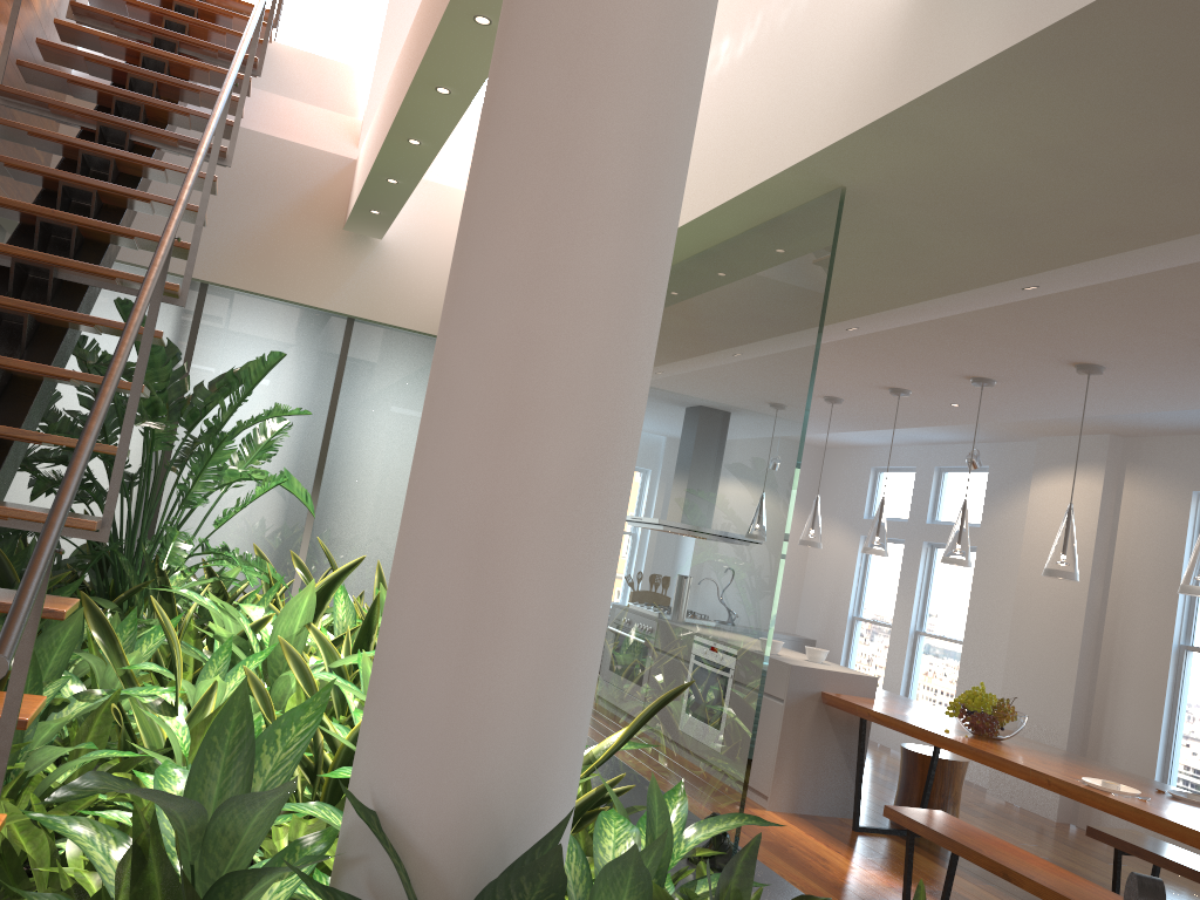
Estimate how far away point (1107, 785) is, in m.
4.263
